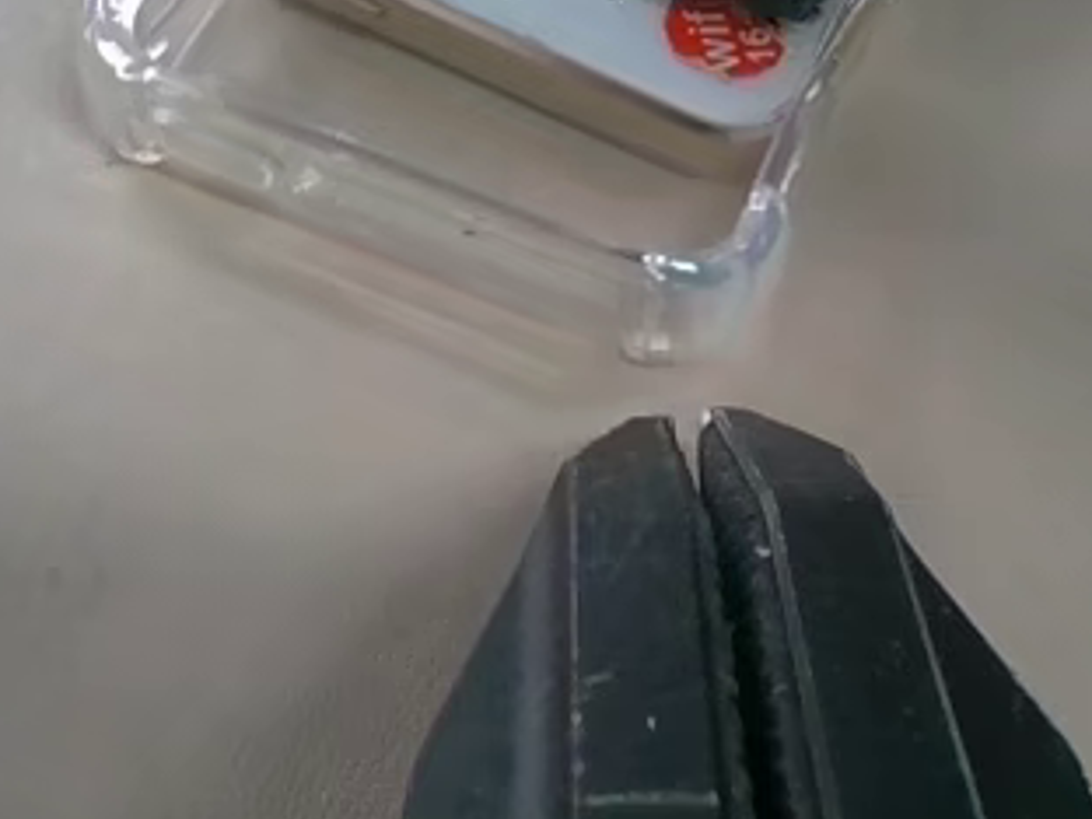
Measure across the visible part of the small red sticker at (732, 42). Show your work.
Physical size ≈ 1.0 cm
Endpoints: (667, 16), (777, 60)
Size in pixels = √((777 − 667)² + (60 − 16)²) = 118 px
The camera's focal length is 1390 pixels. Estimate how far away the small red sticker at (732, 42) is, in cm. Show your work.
Depth = focal length × physical size ÷ size in pixels = 1390 × 1.0 ÷ 118 = 11.8 cm
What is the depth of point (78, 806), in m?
0.086
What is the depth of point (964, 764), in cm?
6.2
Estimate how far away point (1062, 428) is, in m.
0.121
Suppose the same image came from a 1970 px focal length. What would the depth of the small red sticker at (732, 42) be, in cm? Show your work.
Depth = focal length × physical size ÷ size in pixels = 1970 × 1.0 ÷ 118 = 16.7 cm
